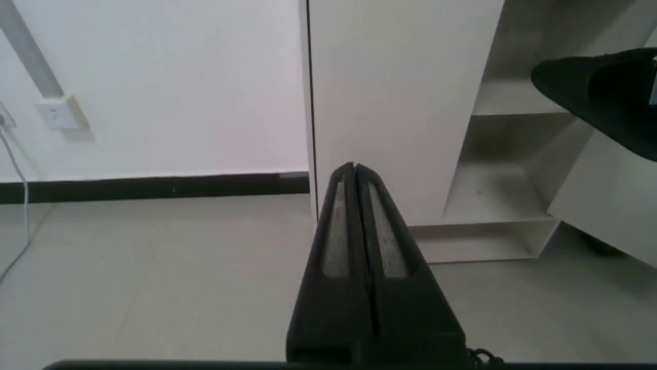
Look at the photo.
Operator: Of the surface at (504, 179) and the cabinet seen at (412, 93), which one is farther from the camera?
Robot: The surface at (504, 179), it's more distant.
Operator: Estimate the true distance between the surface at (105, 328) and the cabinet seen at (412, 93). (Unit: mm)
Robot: Approximately 634 millimetres.
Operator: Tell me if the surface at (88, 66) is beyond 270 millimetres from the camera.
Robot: yes
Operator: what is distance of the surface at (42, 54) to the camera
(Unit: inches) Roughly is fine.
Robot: Around 24 inches.
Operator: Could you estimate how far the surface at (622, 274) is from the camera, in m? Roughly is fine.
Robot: Somewhere near 0.65 metres.
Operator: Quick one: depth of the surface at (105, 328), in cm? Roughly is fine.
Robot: Roughly 58 centimetres.
